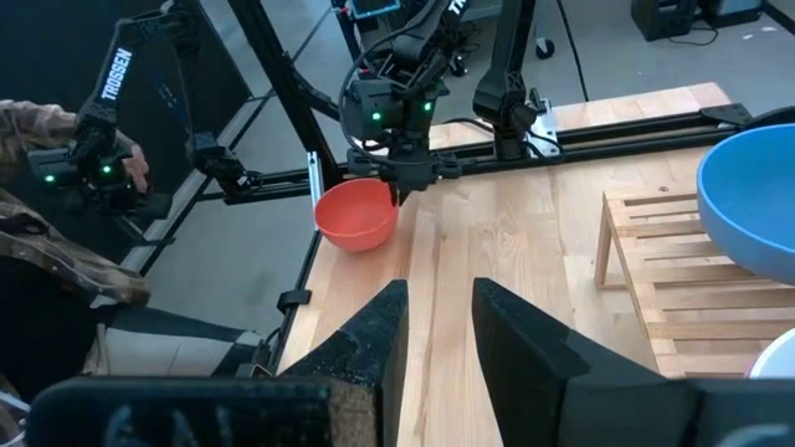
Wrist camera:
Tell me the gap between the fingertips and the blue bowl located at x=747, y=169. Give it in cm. It's 38.9 cm.
